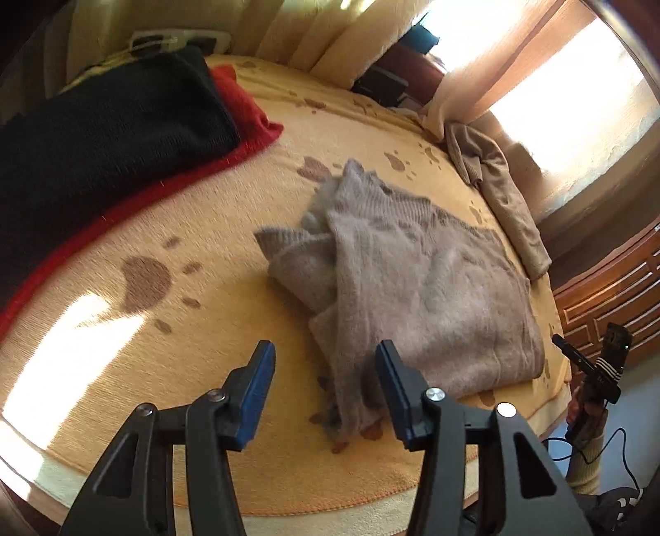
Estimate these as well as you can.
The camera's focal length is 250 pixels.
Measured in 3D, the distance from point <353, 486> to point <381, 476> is 24 mm.
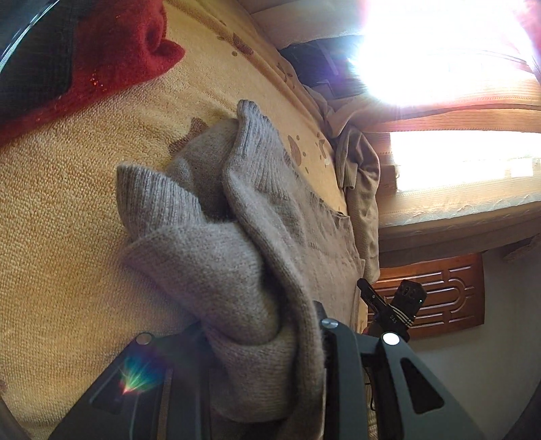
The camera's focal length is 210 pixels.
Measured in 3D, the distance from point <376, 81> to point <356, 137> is 160 mm.
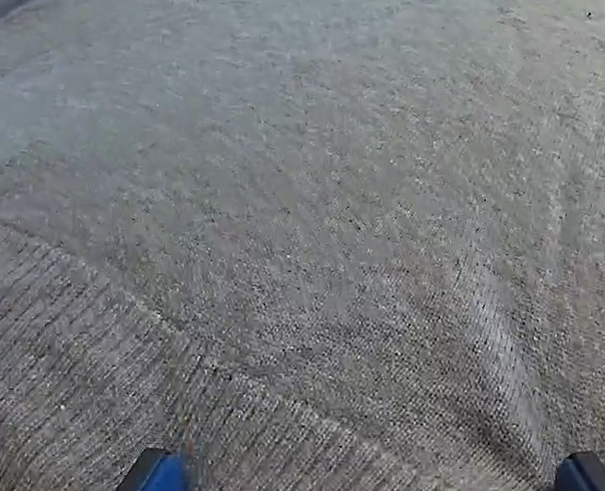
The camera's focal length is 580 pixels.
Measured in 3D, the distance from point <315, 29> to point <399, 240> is 132 mm.
